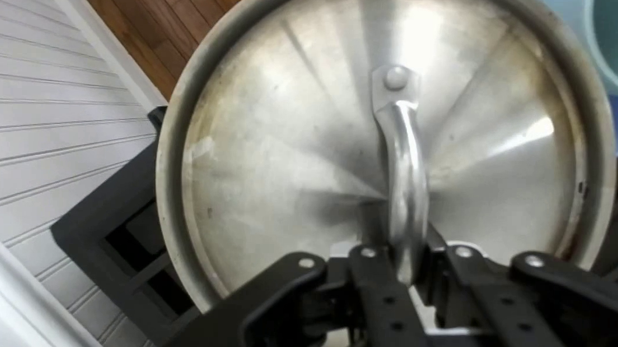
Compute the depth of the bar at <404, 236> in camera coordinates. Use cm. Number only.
13.9
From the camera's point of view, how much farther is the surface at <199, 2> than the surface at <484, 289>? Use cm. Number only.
114.4
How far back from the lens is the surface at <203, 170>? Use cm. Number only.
19.2
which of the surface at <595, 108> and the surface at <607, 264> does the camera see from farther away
surface at <607, 264>
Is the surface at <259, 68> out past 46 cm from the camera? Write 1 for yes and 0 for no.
0
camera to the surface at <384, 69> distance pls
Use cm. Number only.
16.7
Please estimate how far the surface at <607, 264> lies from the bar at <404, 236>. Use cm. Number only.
33.0
